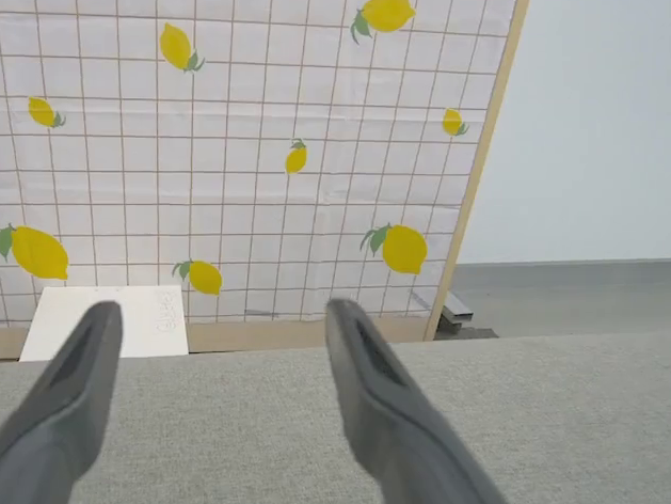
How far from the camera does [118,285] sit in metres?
0.763

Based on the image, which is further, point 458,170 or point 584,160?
point 584,160

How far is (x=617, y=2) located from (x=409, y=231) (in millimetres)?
551

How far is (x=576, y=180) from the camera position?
118.5cm

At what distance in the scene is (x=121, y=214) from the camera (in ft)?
2.360

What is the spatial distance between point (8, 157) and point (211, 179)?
11.16 inches

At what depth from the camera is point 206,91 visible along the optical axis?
27.19 inches

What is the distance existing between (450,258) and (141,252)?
507 millimetres

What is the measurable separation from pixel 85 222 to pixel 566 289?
1.000 m

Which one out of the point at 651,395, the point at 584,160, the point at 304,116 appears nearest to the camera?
the point at 651,395

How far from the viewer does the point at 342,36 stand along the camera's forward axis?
72.4 centimetres

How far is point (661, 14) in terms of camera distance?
1.081m

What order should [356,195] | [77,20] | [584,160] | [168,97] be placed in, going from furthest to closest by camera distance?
[584,160], [356,195], [168,97], [77,20]

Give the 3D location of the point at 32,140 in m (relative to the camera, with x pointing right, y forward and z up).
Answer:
(-0.399, 0.635, 0.154)

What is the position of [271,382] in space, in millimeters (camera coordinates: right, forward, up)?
(-38, 311, -78)

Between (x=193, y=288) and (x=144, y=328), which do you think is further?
(x=193, y=288)

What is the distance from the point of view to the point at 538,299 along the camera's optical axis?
1.194 metres

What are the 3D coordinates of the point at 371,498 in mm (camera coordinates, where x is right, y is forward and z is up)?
(16, 242, -112)

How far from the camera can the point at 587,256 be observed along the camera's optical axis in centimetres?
128.9

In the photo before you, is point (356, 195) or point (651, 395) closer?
point (651, 395)

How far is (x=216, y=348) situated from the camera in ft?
2.835

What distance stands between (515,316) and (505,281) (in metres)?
0.114

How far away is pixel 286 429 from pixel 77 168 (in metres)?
0.555
